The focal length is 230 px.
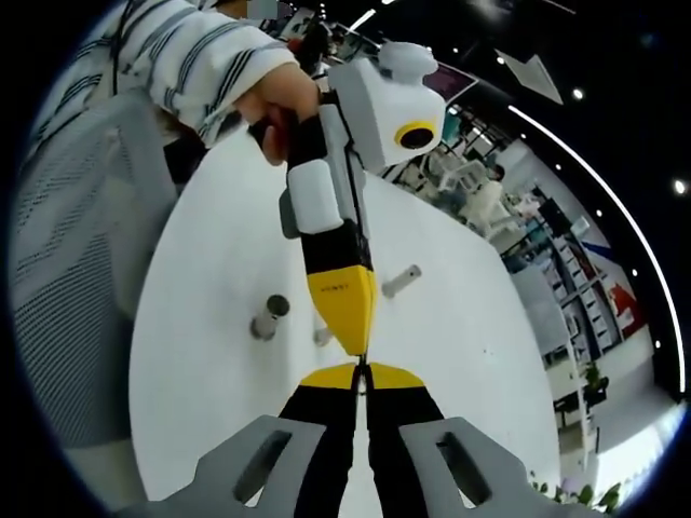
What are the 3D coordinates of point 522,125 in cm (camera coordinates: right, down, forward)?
(403.3, -338.3, 372.7)

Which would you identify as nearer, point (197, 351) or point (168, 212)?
point (197, 351)

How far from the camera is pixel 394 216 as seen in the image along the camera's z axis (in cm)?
50.8

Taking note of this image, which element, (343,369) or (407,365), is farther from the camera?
(407,365)

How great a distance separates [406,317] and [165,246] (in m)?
0.340

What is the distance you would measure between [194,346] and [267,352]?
72mm

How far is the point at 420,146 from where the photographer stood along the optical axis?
0.135 meters

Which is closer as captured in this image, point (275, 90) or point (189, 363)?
point (275, 90)

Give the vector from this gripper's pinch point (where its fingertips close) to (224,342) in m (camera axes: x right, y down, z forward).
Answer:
(-0.128, 0.011, 0.053)

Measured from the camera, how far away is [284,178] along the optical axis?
1.190 feet

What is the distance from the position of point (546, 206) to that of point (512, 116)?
295.0cm

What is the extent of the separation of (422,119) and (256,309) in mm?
222

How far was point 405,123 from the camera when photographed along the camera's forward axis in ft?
0.371

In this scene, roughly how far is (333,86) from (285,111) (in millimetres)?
35

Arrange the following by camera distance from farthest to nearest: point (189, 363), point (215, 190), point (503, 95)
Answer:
point (503, 95) → point (215, 190) → point (189, 363)

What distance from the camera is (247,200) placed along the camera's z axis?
29.1cm

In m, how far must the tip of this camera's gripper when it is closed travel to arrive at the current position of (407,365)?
0.192

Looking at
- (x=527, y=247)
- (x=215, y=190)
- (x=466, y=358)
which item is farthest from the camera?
(x=527, y=247)

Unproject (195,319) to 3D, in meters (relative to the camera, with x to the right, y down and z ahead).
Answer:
(-0.152, 0.053, 0.173)

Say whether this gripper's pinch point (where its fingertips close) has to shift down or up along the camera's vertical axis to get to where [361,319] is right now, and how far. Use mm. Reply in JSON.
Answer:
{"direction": "up", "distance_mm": 36}

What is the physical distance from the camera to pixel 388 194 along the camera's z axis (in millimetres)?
556

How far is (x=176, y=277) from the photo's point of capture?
0.179 m

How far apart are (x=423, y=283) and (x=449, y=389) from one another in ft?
0.661

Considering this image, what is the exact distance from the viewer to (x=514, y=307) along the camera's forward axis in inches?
28.52

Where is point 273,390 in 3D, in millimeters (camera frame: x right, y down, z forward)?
(-78, 118, 181)

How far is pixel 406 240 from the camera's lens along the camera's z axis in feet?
1.565

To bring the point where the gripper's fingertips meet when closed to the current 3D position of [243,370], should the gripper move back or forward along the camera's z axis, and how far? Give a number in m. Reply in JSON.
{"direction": "forward", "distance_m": 0.050}
